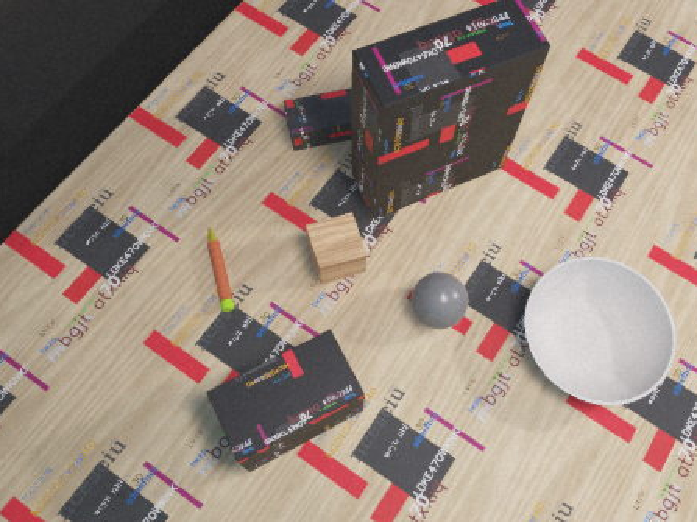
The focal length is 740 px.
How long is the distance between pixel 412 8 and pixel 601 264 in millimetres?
391

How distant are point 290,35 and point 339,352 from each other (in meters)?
0.418

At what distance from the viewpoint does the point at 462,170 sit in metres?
0.760

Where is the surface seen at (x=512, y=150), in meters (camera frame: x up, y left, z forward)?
(0.124, -0.183, 0.810)

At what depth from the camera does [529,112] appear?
32.57 inches

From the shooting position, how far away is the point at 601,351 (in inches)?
28.42

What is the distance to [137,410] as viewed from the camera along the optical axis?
0.708 meters

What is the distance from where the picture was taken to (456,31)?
23.82 inches

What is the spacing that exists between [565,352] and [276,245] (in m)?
0.311

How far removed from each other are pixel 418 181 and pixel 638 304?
25.3 cm

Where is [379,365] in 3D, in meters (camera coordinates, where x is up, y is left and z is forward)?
(-0.102, -0.031, 0.722)

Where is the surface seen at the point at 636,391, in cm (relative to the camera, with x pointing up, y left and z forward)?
(-12.3, -27.0, 68.1)

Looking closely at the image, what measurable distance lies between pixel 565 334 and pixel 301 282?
0.270m

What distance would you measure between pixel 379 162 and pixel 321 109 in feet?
0.507

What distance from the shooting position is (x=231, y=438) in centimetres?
61.7

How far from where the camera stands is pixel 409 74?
23.21 inches

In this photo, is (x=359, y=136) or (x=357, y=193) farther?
(x=357, y=193)

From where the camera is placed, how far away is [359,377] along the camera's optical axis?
718mm

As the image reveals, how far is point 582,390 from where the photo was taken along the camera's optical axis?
2.273ft
